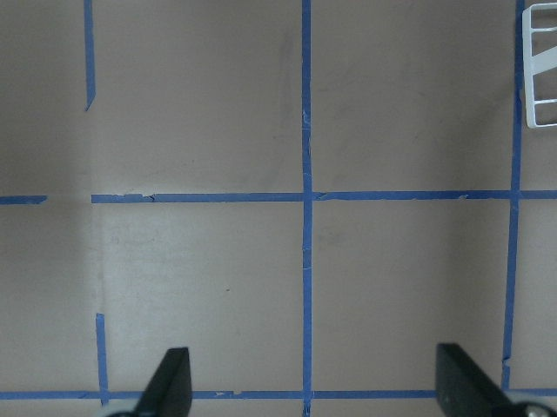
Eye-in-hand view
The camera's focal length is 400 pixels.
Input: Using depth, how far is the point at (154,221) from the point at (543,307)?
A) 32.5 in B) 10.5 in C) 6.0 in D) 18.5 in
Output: D
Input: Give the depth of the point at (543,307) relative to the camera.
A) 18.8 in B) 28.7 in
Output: A
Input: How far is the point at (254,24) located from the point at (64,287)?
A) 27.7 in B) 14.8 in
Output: B
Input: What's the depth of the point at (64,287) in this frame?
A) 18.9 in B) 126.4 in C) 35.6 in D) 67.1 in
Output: A
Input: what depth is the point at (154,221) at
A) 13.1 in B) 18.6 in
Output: B
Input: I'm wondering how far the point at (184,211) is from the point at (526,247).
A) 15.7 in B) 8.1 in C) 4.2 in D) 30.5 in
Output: A
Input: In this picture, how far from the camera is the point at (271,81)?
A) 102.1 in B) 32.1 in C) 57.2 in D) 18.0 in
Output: D
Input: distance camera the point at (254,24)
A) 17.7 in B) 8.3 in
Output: A
